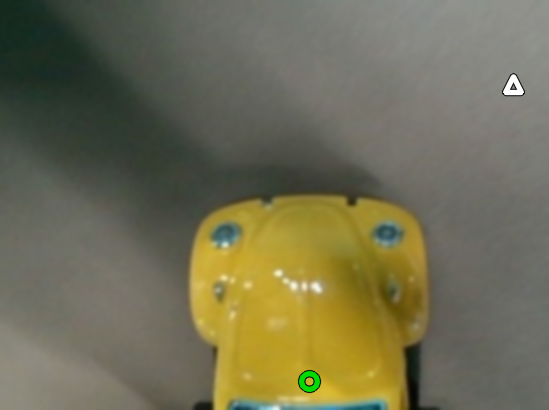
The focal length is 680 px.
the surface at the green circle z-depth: 0.127 metres.
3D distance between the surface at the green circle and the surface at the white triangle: 0.072 metres.
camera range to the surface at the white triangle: 0.135 metres.
